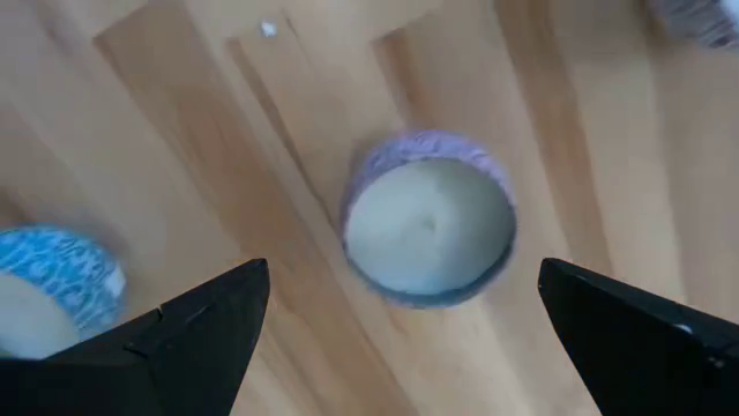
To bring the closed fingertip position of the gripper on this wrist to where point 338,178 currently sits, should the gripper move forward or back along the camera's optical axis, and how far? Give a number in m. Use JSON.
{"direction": "forward", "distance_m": 0.046}

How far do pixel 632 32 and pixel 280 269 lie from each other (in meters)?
0.170

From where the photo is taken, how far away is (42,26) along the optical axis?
0.432ft

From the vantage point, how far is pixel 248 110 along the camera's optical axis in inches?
5.66

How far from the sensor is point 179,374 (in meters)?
0.065

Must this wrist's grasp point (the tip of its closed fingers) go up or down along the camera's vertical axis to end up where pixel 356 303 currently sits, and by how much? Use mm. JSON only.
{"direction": "down", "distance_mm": 29}

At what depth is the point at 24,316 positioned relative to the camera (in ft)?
0.502

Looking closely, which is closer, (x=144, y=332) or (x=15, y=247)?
(x=144, y=332)

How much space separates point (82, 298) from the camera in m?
0.148

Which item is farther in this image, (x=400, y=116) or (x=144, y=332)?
(x=400, y=116)

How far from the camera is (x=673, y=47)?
5.18 inches

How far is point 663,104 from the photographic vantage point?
140 mm

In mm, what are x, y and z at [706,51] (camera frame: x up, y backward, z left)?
(56, -132, -117)

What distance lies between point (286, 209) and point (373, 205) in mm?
53

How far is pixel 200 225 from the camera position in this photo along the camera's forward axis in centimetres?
16.6

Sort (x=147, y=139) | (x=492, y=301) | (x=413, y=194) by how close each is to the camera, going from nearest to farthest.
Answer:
(x=413, y=194)
(x=147, y=139)
(x=492, y=301)

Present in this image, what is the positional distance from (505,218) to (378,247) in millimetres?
45

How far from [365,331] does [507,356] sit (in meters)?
0.078

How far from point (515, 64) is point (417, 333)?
0.133 m

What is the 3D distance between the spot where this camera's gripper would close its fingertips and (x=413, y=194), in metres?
0.029

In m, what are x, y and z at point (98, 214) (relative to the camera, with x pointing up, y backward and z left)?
(-0.003, -0.164, 0.124)

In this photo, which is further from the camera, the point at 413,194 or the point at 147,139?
the point at 147,139

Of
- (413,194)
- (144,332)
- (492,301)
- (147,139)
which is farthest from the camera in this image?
(492,301)

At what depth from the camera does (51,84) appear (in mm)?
140

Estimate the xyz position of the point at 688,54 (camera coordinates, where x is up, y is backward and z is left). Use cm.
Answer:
(5.5, -13.2, -11.2)

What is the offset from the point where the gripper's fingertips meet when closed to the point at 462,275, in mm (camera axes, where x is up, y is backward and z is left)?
(-7, -30, -21)

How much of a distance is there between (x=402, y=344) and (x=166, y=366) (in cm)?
15.0
